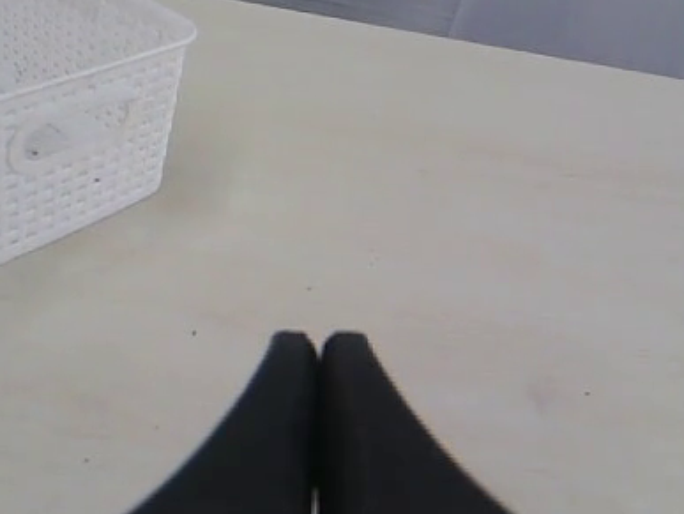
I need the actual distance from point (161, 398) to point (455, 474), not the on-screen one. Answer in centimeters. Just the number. 27.1
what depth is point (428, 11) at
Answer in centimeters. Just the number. 101.2
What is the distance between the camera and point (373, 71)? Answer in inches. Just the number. 23.7
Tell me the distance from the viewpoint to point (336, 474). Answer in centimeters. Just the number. 9.3
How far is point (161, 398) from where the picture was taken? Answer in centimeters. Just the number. 34.1
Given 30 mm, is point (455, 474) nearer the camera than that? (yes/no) no
